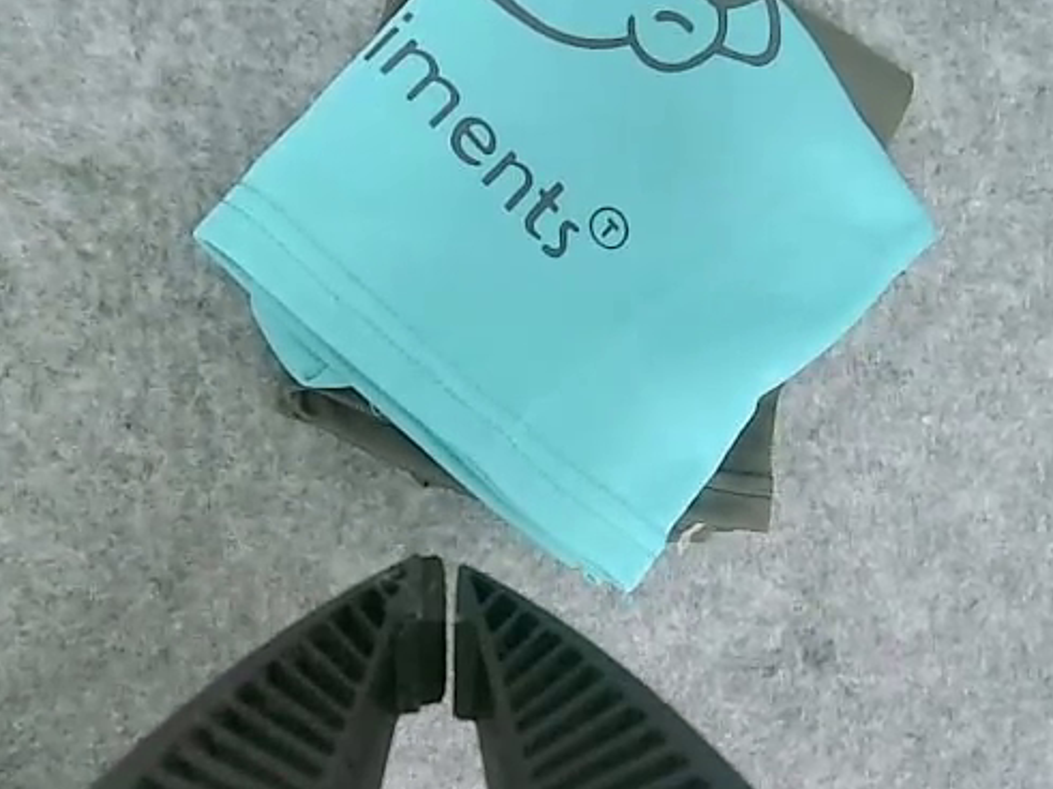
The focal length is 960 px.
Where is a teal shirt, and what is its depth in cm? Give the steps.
Position in the image: (601, 279)
Opposite edges: (376, 37), (778, 382)
Span in the image = √((778 - 376)² + (382 - 37)²) = 530 px
True span ≈ 13.9 cm
Distance = focal length × true span / span in the image = 960 × 13.9 / 530 = 25.2 cm
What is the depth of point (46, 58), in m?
0.25
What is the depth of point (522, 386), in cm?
24.5
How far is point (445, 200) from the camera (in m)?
0.25
